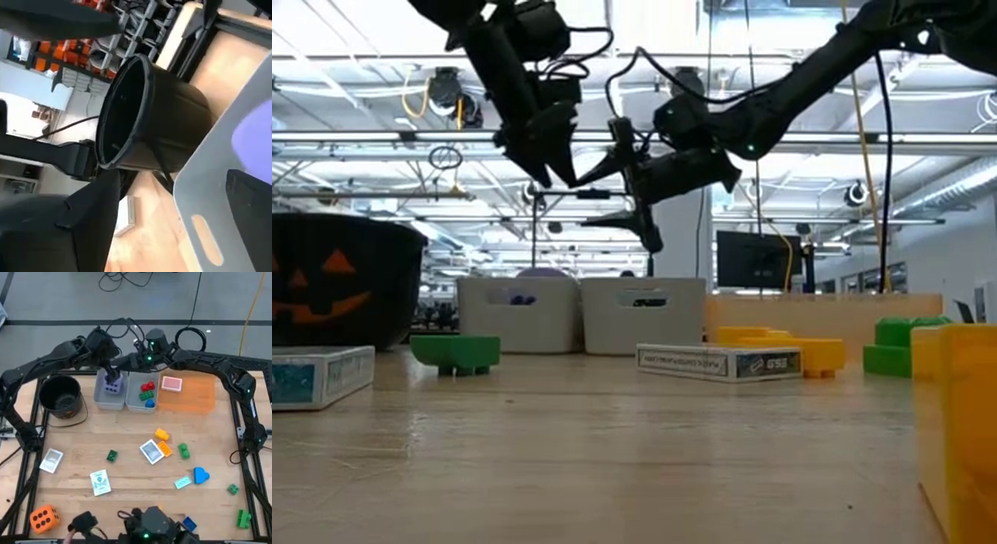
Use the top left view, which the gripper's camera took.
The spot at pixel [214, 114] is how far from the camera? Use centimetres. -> 37.2 centimetres
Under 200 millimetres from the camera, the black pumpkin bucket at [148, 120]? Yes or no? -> No
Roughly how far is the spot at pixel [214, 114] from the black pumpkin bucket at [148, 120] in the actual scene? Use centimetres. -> 13.3 centimetres
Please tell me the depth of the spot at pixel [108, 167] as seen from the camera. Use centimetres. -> 33.6 centimetres
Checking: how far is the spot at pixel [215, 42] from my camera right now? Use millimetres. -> 410 millimetres
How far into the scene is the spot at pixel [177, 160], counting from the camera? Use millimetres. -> 342 millimetres
